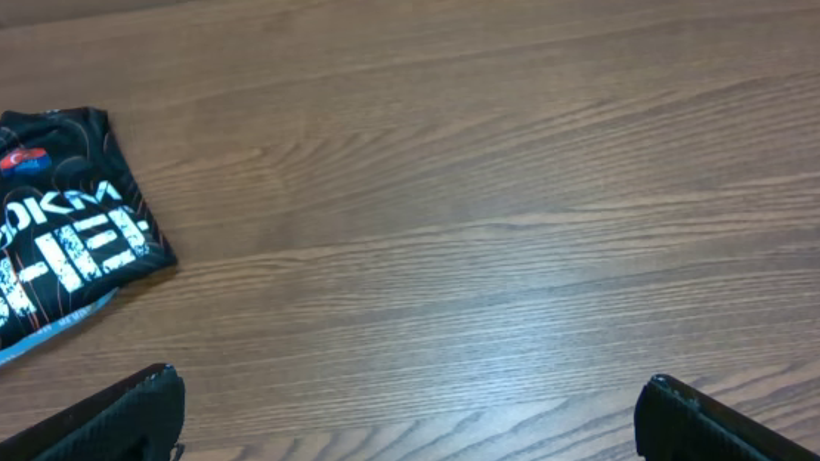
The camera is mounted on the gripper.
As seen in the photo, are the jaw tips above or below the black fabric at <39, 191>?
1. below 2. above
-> 1. below
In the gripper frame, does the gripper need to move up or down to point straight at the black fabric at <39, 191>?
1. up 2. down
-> 2. down
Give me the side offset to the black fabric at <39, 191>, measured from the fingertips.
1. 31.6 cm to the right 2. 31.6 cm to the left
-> 2. 31.6 cm to the left
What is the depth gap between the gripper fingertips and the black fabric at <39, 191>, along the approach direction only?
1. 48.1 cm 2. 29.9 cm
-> 2. 29.9 cm
